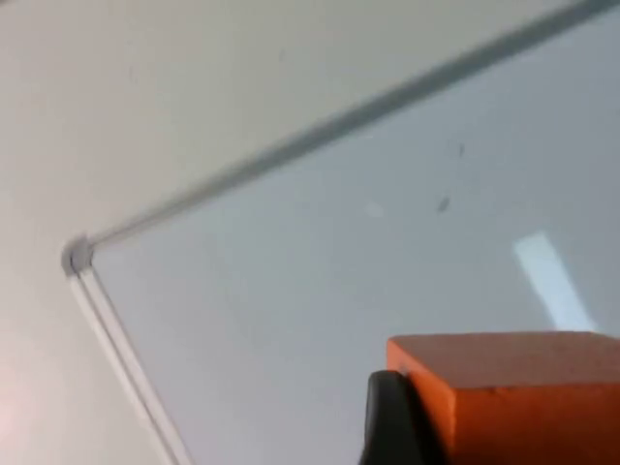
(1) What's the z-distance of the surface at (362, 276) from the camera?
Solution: Estimated at 39.1 centimetres.
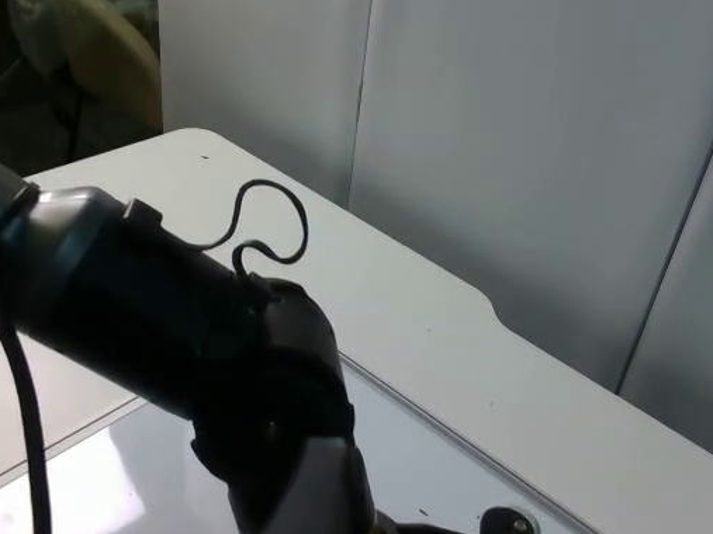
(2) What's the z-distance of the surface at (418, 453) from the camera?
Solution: Estimated at 69.2 centimetres.
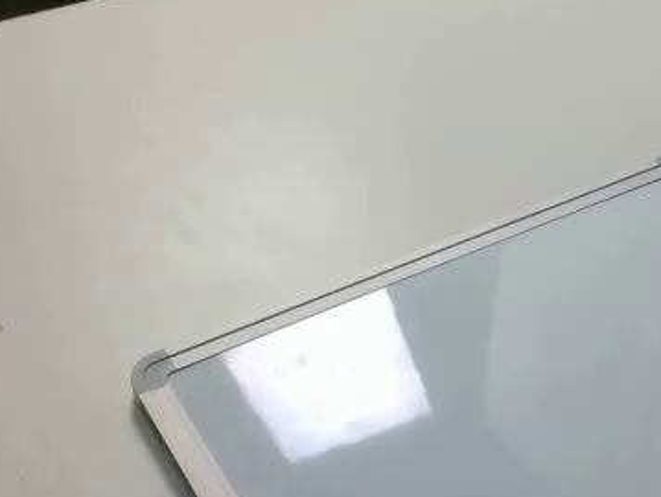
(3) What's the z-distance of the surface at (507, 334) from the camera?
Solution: Estimated at 62.2 centimetres.
